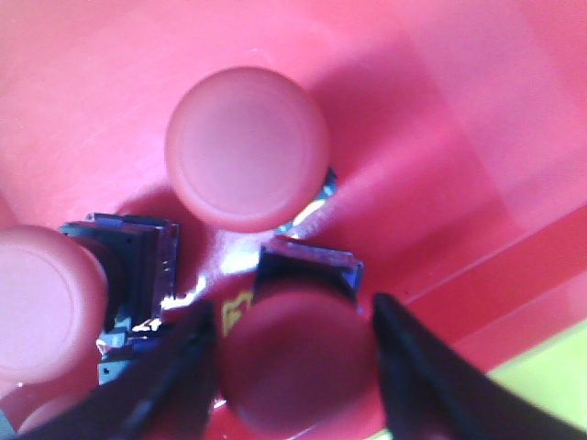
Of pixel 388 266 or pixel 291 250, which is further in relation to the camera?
pixel 388 266

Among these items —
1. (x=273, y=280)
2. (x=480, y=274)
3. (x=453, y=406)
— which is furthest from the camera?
(x=480, y=274)

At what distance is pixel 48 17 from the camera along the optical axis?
183 millimetres

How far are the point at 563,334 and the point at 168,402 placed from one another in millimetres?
129

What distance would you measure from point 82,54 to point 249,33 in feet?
0.223

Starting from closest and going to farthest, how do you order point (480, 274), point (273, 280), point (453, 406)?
point (453, 406) → point (273, 280) → point (480, 274)

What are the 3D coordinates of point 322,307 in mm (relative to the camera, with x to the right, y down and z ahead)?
(7, 22, 101)

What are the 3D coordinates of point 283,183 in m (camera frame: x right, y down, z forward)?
(-0.002, -0.006, 0.103)

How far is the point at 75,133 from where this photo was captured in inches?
7.23

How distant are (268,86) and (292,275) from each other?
62 millimetres

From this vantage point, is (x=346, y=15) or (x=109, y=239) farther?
(x=346, y=15)

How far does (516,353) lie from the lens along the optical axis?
0.146 metres

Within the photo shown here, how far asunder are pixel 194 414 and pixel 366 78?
0.453 ft

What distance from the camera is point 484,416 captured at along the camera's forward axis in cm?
6.5

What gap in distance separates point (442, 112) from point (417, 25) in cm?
3.4

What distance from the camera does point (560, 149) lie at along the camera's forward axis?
171 millimetres

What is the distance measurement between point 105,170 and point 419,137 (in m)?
0.125

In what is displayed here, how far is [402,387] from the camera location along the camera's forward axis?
0.076 meters

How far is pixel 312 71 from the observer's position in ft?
0.578

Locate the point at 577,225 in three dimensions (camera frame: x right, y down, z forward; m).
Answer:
(0.103, 0.006, 0.163)

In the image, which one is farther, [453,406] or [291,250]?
[291,250]

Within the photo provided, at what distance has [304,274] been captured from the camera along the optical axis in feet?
0.468

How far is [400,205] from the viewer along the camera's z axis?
17.6 cm
